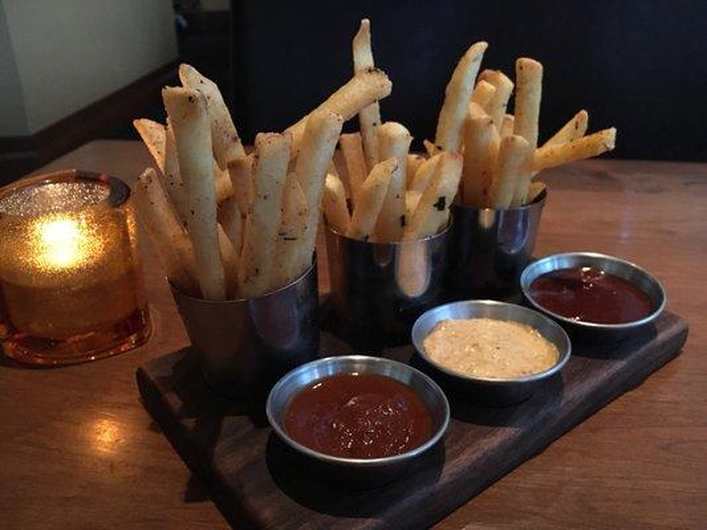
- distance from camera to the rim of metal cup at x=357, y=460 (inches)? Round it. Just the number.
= 15
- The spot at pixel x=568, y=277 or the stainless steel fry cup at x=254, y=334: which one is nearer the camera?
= stainless steel fry cup at x=254, y=334
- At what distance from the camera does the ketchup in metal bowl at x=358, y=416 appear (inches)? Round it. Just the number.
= 16
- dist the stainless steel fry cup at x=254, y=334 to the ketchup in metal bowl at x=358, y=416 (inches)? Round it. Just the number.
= 2
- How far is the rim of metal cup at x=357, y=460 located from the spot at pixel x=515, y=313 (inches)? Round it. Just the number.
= 5
